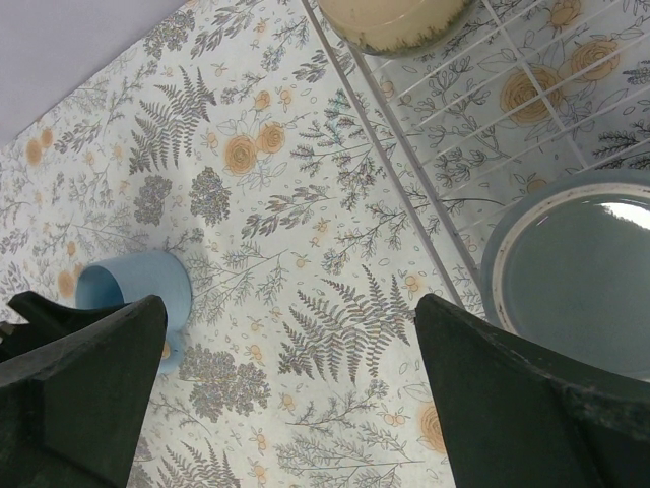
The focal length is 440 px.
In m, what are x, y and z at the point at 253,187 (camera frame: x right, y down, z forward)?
(-0.072, -0.056, 0.438)

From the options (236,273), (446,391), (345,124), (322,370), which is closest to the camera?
(446,391)

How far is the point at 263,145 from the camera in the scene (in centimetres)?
42.9

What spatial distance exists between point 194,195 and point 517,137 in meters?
0.32

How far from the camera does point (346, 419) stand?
0.41m

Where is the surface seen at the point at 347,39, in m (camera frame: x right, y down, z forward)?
(0.014, -0.126, 0.272)

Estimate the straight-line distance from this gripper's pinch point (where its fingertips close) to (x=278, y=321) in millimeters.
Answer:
294

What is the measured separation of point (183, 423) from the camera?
1.672 ft

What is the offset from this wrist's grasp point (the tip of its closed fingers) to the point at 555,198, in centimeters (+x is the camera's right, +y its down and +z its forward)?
(11.3, -4.0, 5.3)

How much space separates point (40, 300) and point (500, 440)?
304mm

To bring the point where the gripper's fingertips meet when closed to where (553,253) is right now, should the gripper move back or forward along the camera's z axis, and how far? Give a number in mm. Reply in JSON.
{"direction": "forward", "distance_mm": 56}

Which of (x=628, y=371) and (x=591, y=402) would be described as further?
(x=628, y=371)

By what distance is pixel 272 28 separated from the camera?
415 mm

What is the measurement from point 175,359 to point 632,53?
1.609 feet

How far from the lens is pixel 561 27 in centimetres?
31.0

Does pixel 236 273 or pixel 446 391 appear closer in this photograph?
pixel 446 391

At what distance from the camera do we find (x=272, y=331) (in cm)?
43.9

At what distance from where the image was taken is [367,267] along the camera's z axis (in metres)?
0.39

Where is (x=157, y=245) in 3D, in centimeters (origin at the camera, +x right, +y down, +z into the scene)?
(-19.8, 0.2, 50.6)

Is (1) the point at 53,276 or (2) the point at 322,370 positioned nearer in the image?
(2) the point at 322,370

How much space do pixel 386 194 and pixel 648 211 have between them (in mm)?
207

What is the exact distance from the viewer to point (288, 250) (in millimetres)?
424

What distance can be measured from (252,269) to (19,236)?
0.46 meters

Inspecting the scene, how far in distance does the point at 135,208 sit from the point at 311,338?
0.902ft

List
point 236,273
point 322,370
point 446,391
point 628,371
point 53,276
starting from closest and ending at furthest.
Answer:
point 446,391, point 628,371, point 322,370, point 236,273, point 53,276

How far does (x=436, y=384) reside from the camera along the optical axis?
0.13 m

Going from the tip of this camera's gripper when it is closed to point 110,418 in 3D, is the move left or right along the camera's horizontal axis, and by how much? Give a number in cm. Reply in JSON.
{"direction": "left", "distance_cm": 3.9}
